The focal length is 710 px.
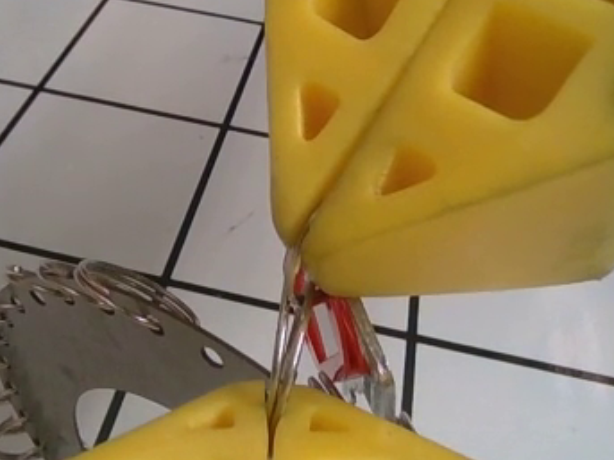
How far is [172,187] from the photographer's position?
32.0cm

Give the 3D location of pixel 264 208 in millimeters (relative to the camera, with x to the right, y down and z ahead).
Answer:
(-20, -10, 319)

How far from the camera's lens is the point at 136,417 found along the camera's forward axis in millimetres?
246

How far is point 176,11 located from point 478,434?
0.959 feet

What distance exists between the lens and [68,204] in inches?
11.97

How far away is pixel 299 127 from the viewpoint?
78 millimetres

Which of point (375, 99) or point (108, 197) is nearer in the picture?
point (375, 99)

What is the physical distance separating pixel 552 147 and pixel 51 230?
0.859ft

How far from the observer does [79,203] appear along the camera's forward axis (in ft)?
1.00

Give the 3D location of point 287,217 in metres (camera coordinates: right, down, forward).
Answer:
(-0.002, -0.001, 0.077)

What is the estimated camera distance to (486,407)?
267 mm

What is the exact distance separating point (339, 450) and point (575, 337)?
9.49 inches

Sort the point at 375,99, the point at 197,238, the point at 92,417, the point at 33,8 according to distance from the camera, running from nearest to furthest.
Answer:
the point at 375,99 < the point at 92,417 < the point at 197,238 < the point at 33,8

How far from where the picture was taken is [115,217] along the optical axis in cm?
30.3

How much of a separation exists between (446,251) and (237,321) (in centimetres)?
20.6

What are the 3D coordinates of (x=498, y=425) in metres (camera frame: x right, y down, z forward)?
(0.068, 0.069, 0.263)

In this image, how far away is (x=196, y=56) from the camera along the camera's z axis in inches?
15.31

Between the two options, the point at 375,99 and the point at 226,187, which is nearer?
the point at 375,99

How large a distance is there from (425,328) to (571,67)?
0.22m

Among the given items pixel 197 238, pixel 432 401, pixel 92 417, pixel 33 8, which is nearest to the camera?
pixel 92 417

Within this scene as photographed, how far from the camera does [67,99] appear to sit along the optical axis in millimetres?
350
